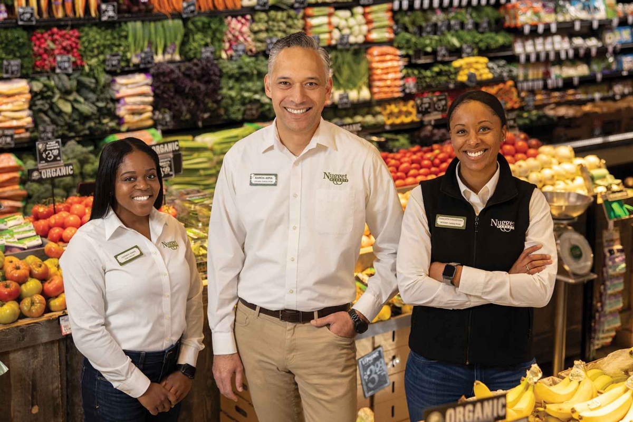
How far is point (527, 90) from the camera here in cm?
774

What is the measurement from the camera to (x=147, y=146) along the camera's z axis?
2574mm

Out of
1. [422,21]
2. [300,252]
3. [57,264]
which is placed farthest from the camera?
[422,21]

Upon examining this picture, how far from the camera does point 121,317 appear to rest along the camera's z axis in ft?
8.08

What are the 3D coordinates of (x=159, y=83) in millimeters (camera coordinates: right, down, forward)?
(-1283, -1042, 5668)

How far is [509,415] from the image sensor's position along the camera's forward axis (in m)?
1.96

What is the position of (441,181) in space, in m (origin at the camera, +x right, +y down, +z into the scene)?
(0.45, -0.11, 2.51)

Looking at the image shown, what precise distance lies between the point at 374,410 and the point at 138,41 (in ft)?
11.7

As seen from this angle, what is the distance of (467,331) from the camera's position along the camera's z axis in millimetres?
2418

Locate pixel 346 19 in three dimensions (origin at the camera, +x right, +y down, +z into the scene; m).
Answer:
(0.29, -1.86, 6.74)

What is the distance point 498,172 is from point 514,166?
2.77 meters

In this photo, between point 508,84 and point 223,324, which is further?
point 508,84

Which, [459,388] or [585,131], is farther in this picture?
[585,131]

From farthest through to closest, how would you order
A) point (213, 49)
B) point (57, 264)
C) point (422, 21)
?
point (422, 21), point (213, 49), point (57, 264)

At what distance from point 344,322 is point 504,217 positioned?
66cm

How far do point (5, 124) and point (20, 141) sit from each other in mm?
222

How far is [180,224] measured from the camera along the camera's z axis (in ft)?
9.00

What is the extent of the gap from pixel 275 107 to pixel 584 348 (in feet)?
11.3

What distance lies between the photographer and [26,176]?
16.9ft

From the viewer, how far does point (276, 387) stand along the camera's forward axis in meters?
2.42

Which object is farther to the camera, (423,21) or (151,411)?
(423,21)

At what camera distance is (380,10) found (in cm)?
679

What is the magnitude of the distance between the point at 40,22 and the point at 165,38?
0.99m
